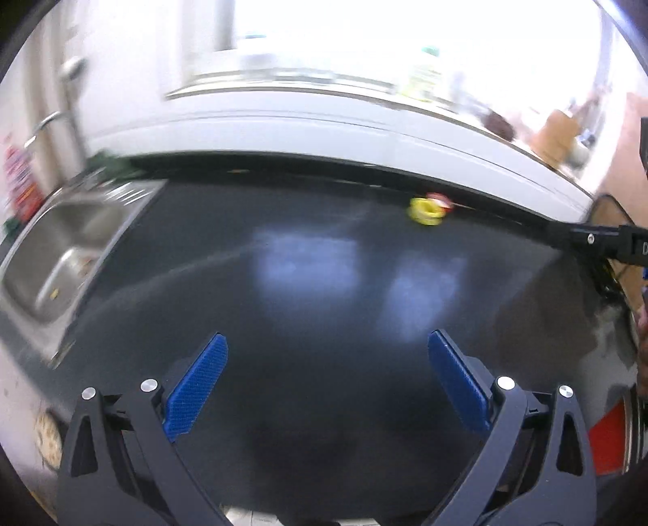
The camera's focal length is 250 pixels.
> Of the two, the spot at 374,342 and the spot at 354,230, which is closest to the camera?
the spot at 374,342
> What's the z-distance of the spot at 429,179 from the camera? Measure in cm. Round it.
44cm
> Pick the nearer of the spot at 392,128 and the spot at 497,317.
the spot at 497,317
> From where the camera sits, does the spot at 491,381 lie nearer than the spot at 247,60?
yes
